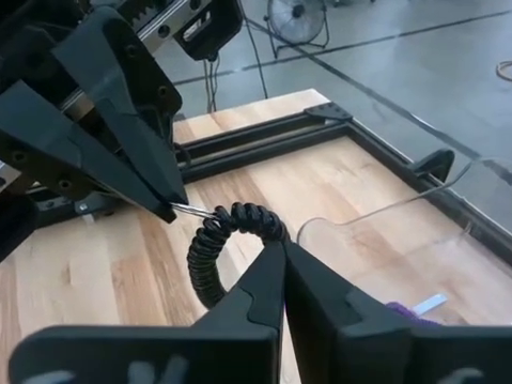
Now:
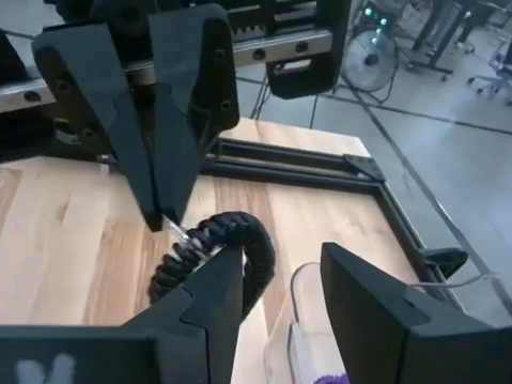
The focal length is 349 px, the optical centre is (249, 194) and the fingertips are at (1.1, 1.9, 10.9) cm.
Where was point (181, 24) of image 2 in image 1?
[83, 41]
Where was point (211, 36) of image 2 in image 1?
[115, 38]
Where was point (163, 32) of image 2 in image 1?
[73, 58]
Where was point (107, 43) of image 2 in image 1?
[32, 95]
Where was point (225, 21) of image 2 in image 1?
[119, 18]
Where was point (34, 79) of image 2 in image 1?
out of view
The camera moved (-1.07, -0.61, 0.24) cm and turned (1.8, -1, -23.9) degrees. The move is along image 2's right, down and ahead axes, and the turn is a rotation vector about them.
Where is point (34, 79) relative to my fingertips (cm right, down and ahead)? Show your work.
Match in image 1: out of view, so can't triangulate
Estimated depth ≈ 15.1 cm
Right of the camera = (x − centre x) × depth / focal length = (34 − 249) × 15.1 / 349 = -9.3 cm
Down from the camera = (y − centre y) × depth / focal length = (79 − 194) × 15.1 / 349 = -5.0 cm
From the fingertips = (right, down, depth) − fingertips = (-9.3, -5.0, 15.1) − (1.1, 1.9, 10.9) = (-10.4, -6.9, 4.2) cm
Is that point where the fingertips would close? no
